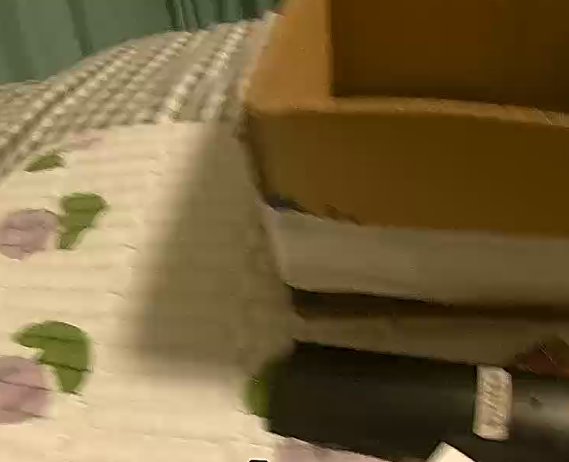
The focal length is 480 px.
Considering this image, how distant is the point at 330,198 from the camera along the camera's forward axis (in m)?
0.15

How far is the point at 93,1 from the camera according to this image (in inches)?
55.56

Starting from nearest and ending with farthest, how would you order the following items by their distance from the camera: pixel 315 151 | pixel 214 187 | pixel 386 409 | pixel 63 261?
pixel 315 151 → pixel 386 409 → pixel 63 261 → pixel 214 187

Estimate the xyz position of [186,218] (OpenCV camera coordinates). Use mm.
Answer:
(-51, -8, 247)

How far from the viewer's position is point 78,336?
198mm

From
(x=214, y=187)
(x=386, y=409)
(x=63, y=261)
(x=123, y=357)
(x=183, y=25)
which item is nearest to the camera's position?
(x=386, y=409)

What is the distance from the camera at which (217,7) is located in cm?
204.0

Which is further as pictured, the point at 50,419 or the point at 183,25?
the point at 183,25

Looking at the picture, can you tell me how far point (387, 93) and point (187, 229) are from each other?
0.16 meters

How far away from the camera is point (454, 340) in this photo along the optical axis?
188 millimetres

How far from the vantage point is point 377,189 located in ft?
0.46

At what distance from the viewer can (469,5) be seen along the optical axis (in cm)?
25.6

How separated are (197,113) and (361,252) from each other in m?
0.20

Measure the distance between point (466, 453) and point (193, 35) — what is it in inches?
19.31

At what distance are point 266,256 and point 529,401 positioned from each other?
0.440 feet

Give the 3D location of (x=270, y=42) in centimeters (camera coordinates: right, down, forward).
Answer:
(-0.8, -6.7, 15.9)

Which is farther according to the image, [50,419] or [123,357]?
[123,357]

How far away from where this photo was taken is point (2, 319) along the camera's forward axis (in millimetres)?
202

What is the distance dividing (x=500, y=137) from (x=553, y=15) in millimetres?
201

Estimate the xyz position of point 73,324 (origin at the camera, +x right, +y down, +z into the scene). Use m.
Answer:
(-0.099, 0.037, 0.203)

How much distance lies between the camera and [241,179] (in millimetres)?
266

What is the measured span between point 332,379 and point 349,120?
0.09m

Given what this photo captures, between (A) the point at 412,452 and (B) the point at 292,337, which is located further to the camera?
(B) the point at 292,337
